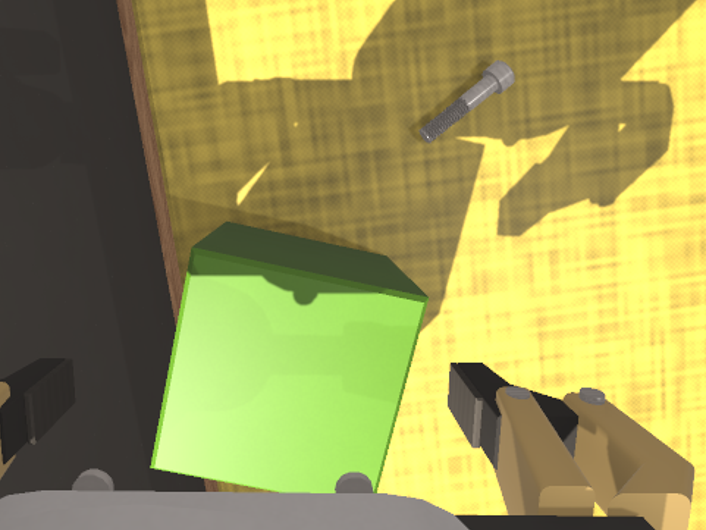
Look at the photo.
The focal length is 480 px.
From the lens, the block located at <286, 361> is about 4.5 inches away.
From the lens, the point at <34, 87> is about 19.1 inches away.
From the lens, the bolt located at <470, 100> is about 6.1 inches away.
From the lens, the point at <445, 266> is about 6.9 inches away.
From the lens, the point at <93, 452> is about 21.0 inches away.
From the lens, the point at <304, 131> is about 6.3 inches away.
